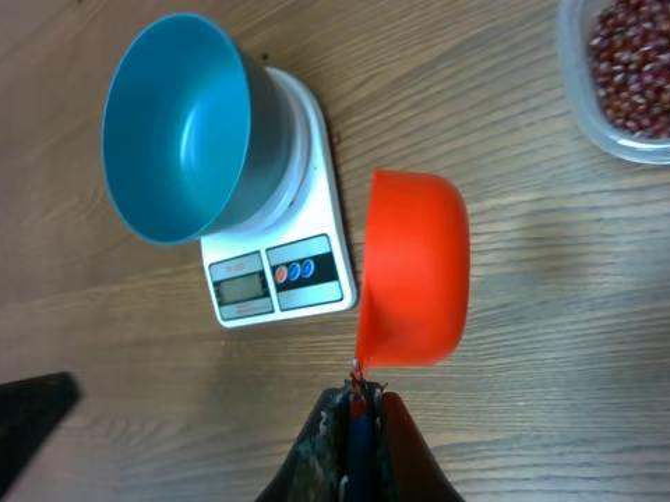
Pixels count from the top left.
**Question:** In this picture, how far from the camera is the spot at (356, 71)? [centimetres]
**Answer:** 36.9 cm

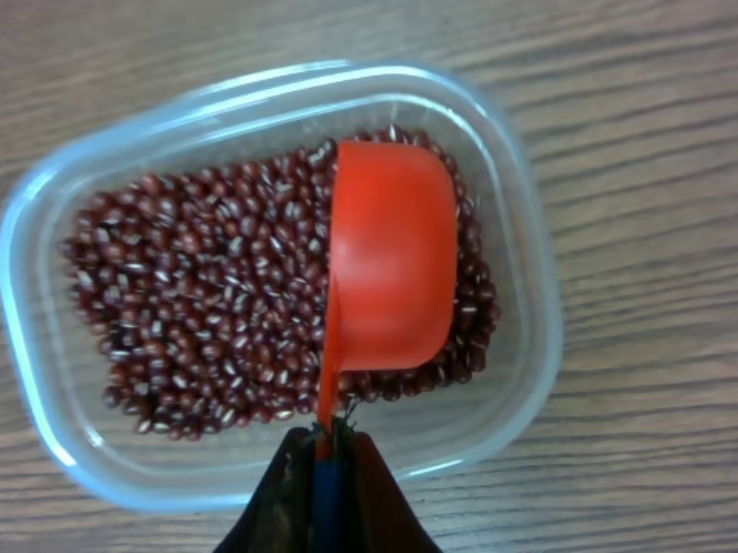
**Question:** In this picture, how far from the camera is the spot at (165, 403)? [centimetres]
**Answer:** 17.1 cm

